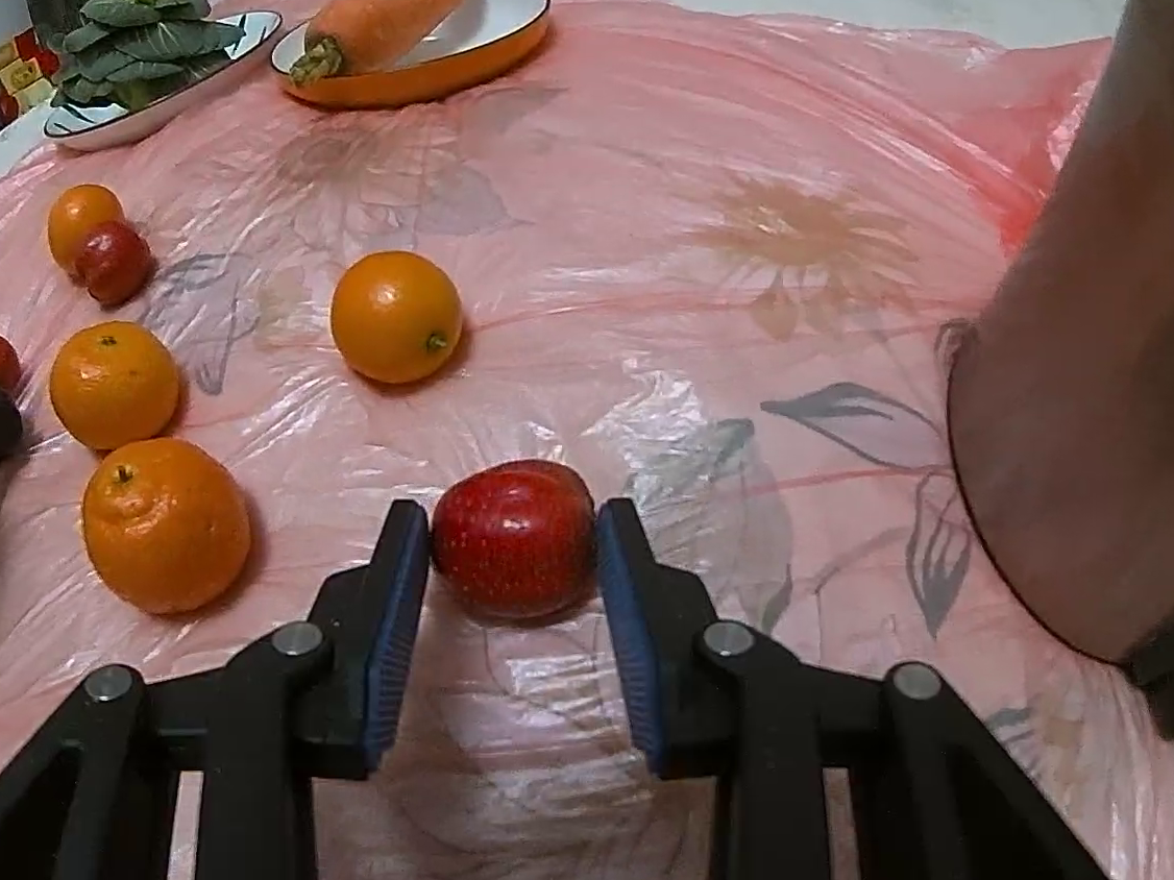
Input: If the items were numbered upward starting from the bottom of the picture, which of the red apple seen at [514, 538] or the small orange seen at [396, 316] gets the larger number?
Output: The small orange.
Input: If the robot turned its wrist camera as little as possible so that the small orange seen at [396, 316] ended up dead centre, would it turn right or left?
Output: Left.
